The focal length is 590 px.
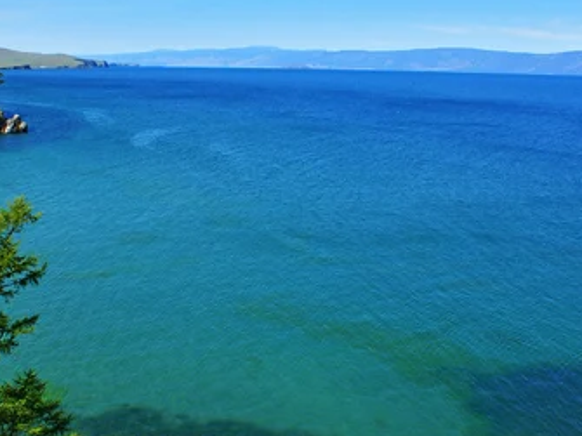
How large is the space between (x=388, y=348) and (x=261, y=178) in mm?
40842

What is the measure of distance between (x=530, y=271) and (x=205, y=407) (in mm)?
27641

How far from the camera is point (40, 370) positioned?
29.8 meters

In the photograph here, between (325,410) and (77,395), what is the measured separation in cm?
1170

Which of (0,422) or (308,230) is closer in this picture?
(0,422)

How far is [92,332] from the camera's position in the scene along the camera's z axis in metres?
33.5

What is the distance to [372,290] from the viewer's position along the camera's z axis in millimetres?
40244

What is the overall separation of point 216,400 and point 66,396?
701 centimetres

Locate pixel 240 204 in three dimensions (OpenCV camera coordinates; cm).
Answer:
(-512, -147, 5953)

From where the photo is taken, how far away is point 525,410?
1139 inches

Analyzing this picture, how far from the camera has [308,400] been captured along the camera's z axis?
28.9 meters

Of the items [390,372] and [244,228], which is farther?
[244,228]

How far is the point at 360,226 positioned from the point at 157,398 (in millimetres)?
29381

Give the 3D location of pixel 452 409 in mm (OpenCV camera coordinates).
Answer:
(7493, 8839, 28773)

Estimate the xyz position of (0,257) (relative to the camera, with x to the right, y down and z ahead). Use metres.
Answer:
(-10.79, 1.47, 21.68)

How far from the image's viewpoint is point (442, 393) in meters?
29.9

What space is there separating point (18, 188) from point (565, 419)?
55.8 metres

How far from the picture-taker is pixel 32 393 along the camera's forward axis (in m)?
23.2

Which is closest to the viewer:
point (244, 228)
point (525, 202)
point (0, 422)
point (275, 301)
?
point (0, 422)

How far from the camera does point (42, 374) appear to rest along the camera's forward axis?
29583 millimetres

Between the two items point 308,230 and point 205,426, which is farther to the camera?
point 308,230

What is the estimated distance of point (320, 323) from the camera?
3579 cm

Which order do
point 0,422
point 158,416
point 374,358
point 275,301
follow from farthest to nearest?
point 275,301, point 374,358, point 158,416, point 0,422
